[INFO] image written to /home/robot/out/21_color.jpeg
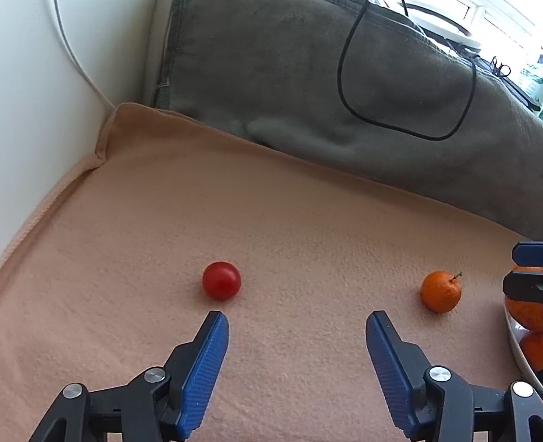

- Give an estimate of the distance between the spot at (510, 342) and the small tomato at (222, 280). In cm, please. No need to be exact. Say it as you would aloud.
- twenty-eight centimetres
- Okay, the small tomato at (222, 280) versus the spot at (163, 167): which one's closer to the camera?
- the small tomato at (222, 280)
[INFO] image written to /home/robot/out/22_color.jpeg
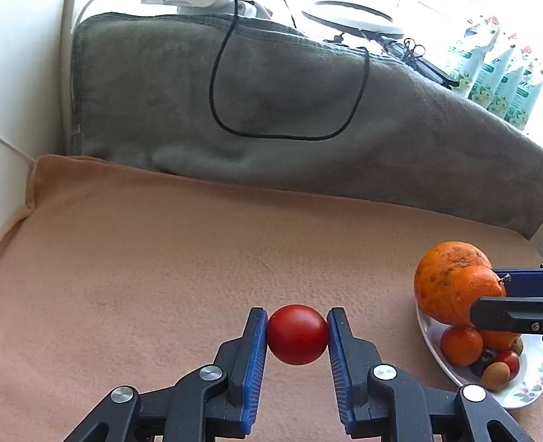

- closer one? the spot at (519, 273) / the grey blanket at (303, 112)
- the spot at (519, 273)
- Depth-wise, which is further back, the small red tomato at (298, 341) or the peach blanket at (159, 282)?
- the peach blanket
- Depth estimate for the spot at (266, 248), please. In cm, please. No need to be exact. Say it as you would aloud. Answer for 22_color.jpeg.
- twenty-nine centimetres
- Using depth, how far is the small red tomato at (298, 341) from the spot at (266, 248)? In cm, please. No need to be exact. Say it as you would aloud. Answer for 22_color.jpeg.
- nineteen centimetres
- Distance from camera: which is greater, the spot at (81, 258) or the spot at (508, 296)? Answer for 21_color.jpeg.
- the spot at (81, 258)
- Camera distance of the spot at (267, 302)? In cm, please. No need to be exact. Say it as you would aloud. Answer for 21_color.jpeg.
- nineteen centimetres
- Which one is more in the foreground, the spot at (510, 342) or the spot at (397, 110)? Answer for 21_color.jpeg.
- the spot at (510, 342)
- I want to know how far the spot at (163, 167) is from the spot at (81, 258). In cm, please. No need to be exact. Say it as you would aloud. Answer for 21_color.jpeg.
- thirteen centimetres
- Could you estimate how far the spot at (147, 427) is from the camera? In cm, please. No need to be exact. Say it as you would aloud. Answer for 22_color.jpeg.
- six centimetres
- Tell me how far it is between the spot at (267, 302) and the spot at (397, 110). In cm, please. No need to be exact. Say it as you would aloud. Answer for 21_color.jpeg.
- twenty-four centimetres
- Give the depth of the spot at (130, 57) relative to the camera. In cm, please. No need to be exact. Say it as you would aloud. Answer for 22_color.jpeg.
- twenty-six centimetres
